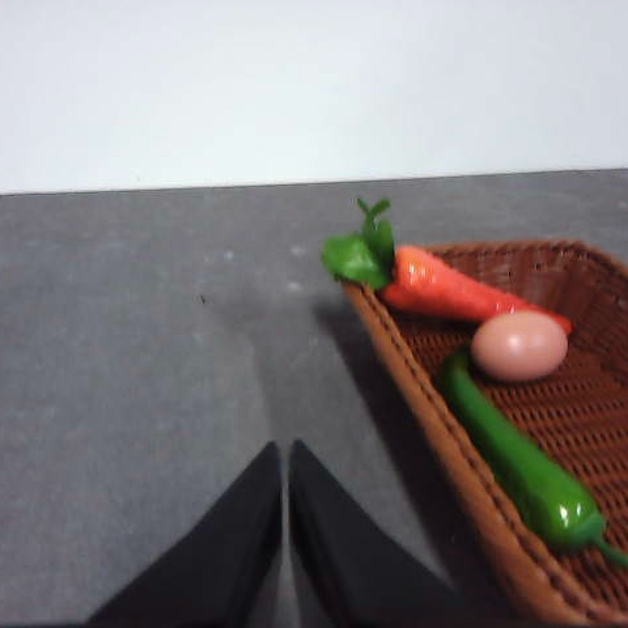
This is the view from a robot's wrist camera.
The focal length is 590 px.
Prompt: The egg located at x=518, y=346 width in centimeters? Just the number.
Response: 5.6

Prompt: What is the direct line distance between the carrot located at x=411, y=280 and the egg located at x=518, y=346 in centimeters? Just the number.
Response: 7.6

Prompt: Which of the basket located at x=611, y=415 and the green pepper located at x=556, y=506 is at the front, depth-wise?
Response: green pepper

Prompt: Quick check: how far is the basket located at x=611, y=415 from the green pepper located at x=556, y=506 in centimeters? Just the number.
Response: 12.9

